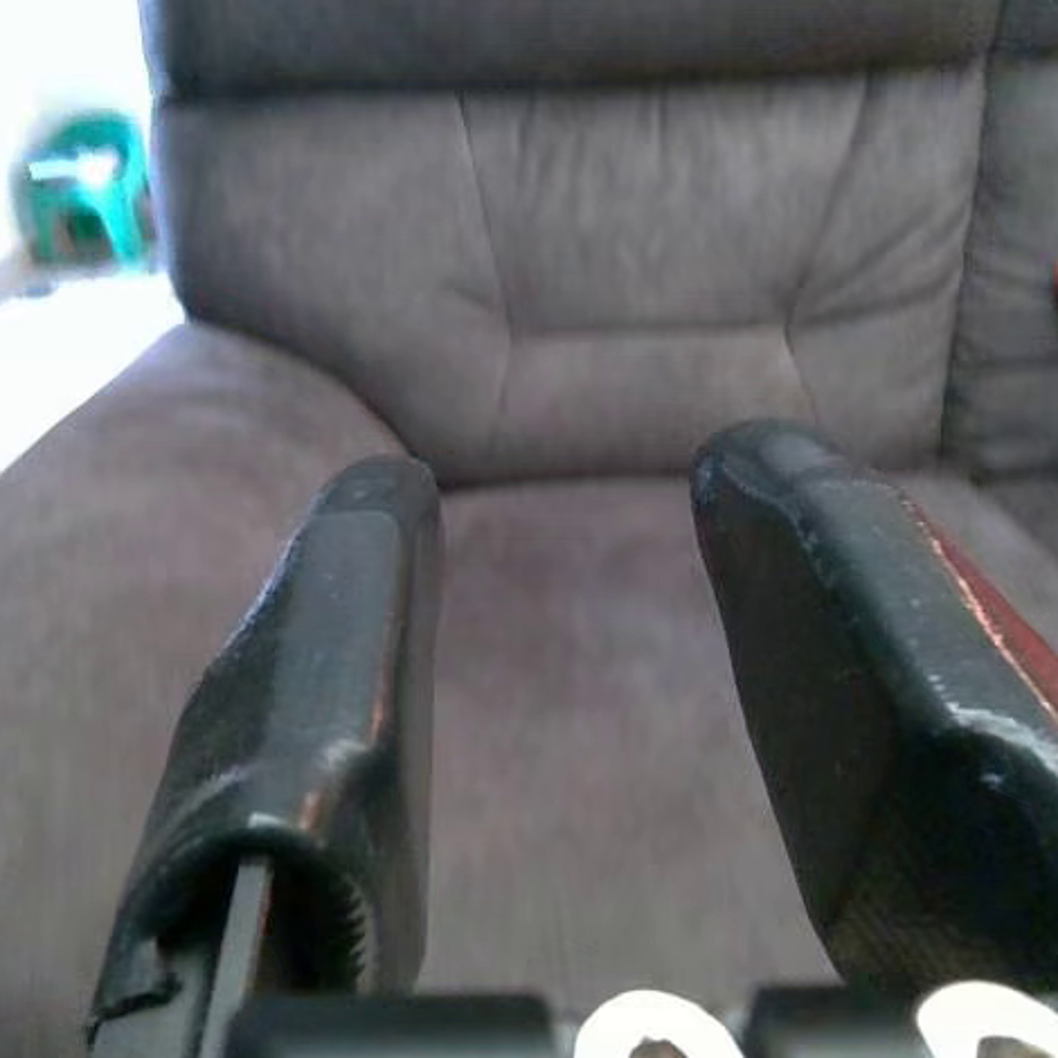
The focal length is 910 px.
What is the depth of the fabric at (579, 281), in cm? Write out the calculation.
Real span ≈ 66.0 cm
Opposite edges: (180, 298), (959, 265)
Apparent span = √((959 - 180)² + (298 - 265)²) = 780 px
Depth = focal length · real span / apparent span = 910 · 66.0 / 780 = 77.0 cm
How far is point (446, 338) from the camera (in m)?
0.756
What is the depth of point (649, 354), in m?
0.752
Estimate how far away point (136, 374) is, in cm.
74.4
